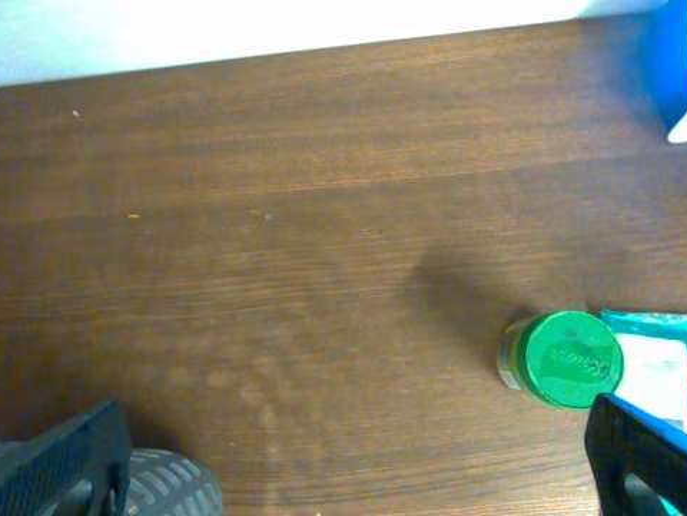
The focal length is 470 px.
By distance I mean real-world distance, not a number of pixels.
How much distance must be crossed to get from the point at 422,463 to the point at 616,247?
0.253 metres

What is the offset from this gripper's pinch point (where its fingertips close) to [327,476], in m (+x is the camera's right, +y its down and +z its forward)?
(-0.016, 0.146, 0.288)

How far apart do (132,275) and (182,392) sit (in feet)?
0.384

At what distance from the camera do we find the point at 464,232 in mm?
417

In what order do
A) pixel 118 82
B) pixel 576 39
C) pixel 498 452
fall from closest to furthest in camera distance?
pixel 498 452 < pixel 576 39 < pixel 118 82

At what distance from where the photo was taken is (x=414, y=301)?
0.408m

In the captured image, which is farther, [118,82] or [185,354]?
[118,82]

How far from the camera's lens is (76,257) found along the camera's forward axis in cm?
44.3

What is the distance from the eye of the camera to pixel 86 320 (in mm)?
429

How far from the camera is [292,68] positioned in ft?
1.534

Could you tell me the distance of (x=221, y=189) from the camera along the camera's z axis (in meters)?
0.446

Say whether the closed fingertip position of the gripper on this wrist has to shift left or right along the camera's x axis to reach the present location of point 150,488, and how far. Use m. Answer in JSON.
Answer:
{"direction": "left", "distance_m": 0.112}

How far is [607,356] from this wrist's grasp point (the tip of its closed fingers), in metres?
0.275

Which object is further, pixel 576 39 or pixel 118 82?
pixel 118 82

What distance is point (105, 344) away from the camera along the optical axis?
423 mm

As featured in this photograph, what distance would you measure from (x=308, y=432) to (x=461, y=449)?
128 mm

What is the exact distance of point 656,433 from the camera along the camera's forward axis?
0.242 ft

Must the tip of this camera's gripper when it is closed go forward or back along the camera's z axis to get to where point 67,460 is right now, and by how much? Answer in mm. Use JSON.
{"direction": "back", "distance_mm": 18}

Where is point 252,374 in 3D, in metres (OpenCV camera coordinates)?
(-0.078, 0.101, 0.406)

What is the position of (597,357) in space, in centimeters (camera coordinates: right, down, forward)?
(17.1, 6.7, 30.5)

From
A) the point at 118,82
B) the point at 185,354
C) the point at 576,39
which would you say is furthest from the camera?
the point at 118,82

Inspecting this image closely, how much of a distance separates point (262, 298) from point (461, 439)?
208mm

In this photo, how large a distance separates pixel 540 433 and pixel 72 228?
1.512 feet

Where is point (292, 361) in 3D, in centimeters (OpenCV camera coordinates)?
(-4.4, 9.0, 40.5)

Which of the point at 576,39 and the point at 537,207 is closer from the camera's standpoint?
the point at 537,207

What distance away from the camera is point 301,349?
40.7cm

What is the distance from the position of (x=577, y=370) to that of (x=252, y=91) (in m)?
0.381
